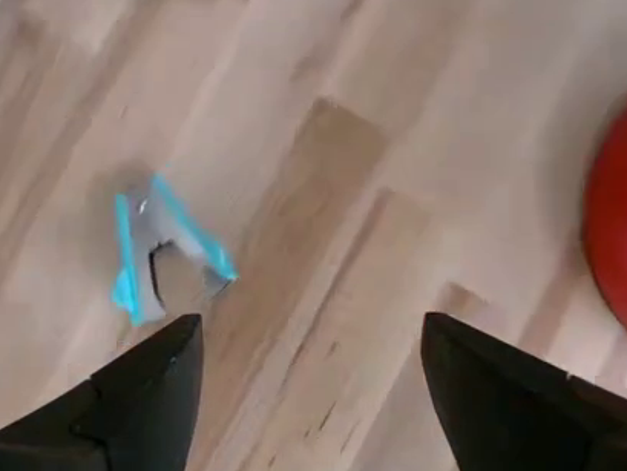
distance point (17, 355) and the teal-and-silver stapler remover seen at (146, 227)
A: 4 centimeters
B: 8 centimeters
C: 15 centimeters
Answer:
B
distance point (239, 161) and point (5, 278)
A: 11 centimeters
B: 18 centimeters
Answer:
A
distance point (420, 427) and point (86, 243)
A: 6 centimeters
B: 10 centimeters
C: 17 centimeters
D: 29 centimeters
Answer:
C
distance point (617, 178) and point (396, 187)
A: 5 centimeters
B: 9 centimeters
C: 3 centimeters
D: 17 centimeters
Answer:
B
How far does the camera sit from the teal-and-silver stapler remover seen at (146, 227)?
A: 2 centimeters
B: 9 centimeters
C: 20 centimeters
D: 4 centimeters
Answer:
C
Depth of point (239, 161) from the viewer?
A: 6 centimeters
B: 40 centimeters
C: 21 centimeters
D: 11 centimeters
Answer:
C
How much distance separates the camera from point (17, 355)?
A: 29 centimeters
B: 19 centimeters
Answer:
B
